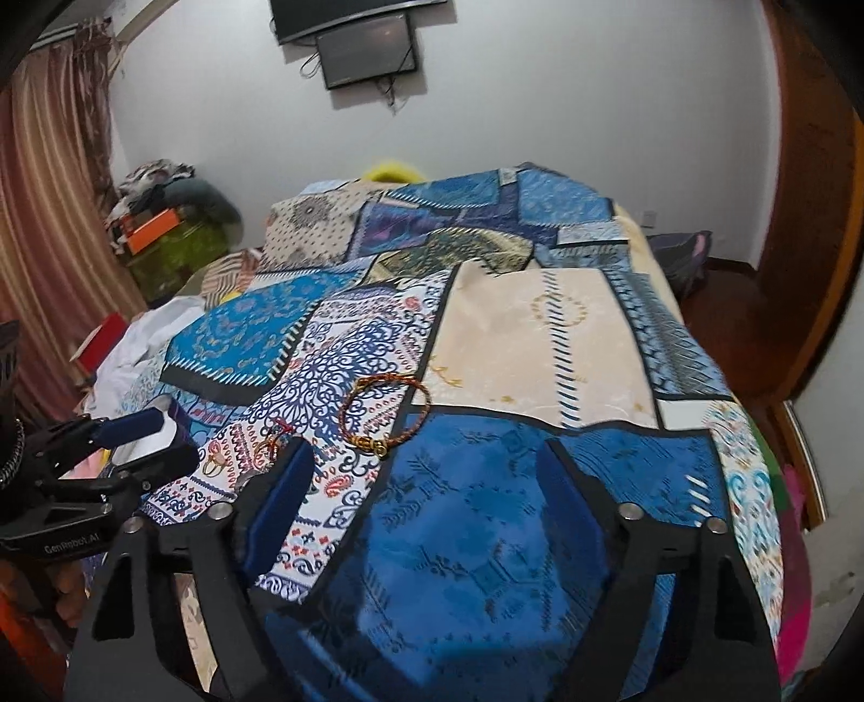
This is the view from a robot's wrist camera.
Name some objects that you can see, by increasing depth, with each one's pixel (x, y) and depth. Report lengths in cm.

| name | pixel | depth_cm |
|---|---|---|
| blue patchwork bedspread | [439, 568] | 11.7 |
| red braided bracelet | [380, 447] | 18.1 |
| yellow round object | [391, 171] | 131.8 |

